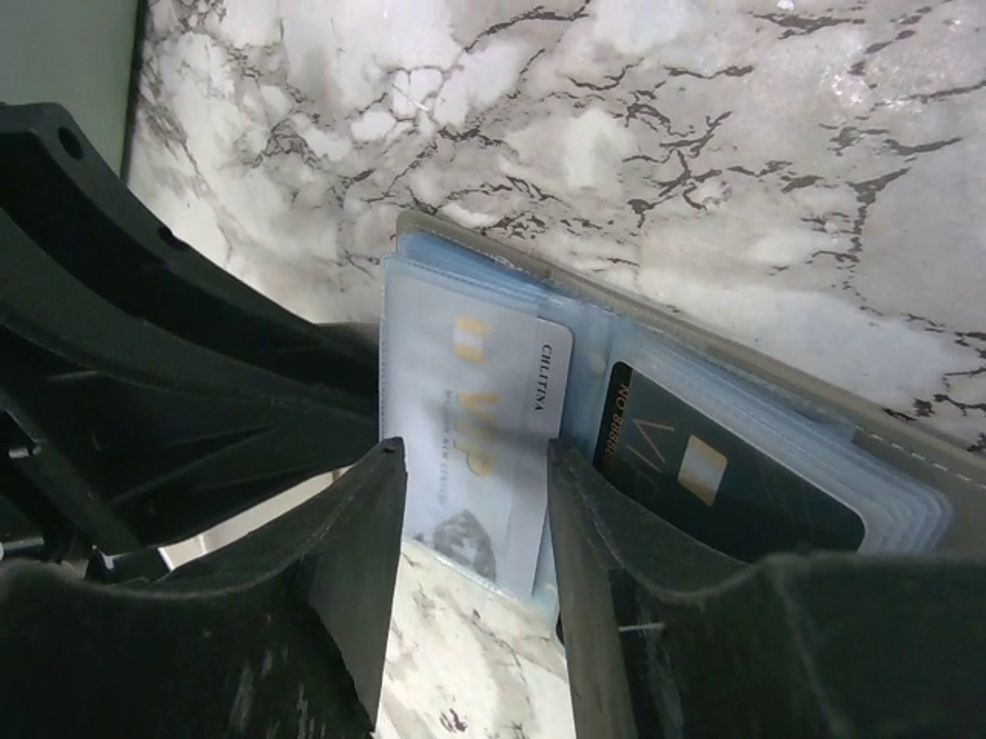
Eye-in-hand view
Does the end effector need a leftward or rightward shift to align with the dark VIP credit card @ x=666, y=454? Right
